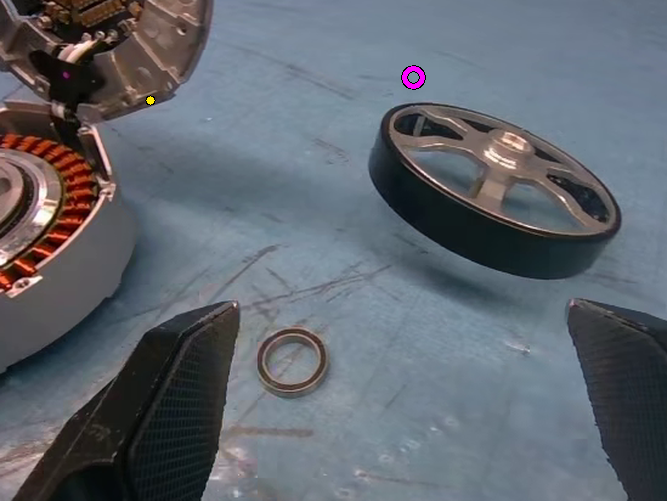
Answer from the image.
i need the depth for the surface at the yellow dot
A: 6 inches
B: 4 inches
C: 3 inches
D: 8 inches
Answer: A: 6 inches
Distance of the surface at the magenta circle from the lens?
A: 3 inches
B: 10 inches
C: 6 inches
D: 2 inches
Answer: B: 10 inches
